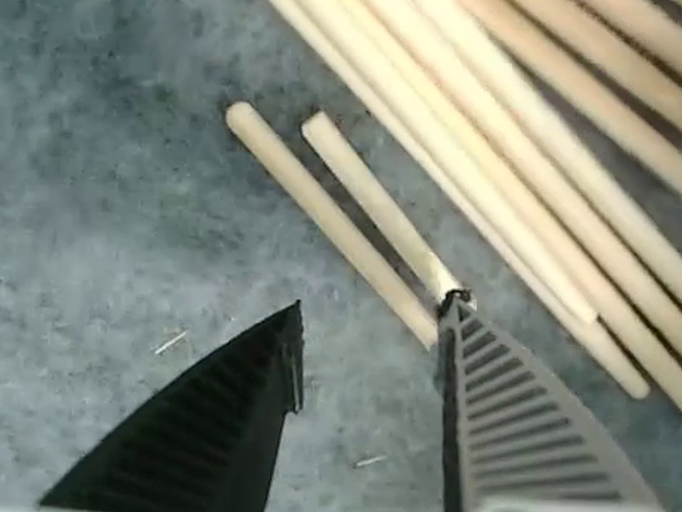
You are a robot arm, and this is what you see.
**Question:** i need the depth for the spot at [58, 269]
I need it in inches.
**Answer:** 5.4 inches, roughly.

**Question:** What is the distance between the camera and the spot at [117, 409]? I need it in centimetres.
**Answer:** The camera is 15.3 centimetres from the spot at [117, 409].

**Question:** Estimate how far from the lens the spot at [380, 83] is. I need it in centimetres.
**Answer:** I'd estimate 11.9 centimetres.

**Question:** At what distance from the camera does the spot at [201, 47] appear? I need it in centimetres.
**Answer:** 11.9 centimetres, roughly.

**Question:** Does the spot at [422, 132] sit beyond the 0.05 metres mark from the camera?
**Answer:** Yes

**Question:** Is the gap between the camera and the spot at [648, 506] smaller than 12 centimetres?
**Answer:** Yes

